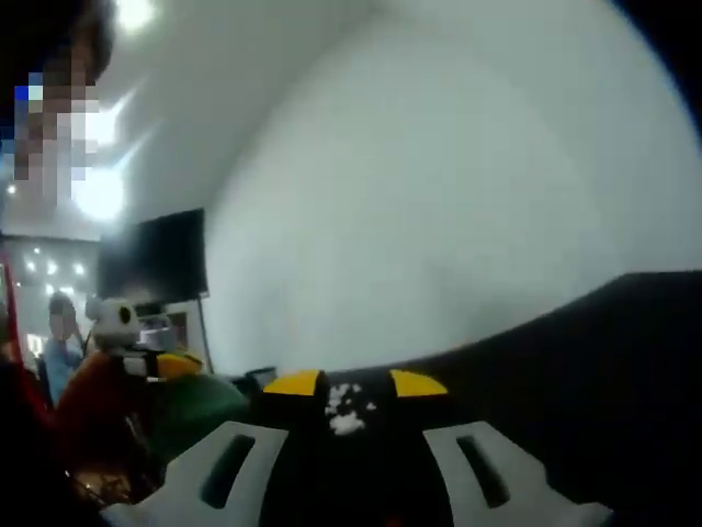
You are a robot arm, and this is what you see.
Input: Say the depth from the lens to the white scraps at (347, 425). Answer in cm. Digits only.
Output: 25
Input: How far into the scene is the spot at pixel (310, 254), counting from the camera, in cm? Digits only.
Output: 97
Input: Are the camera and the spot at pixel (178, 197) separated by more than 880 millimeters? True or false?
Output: true
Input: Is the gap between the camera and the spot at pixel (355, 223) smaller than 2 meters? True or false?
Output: true
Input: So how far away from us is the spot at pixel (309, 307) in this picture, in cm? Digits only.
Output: 98
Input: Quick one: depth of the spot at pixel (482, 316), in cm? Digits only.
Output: 55
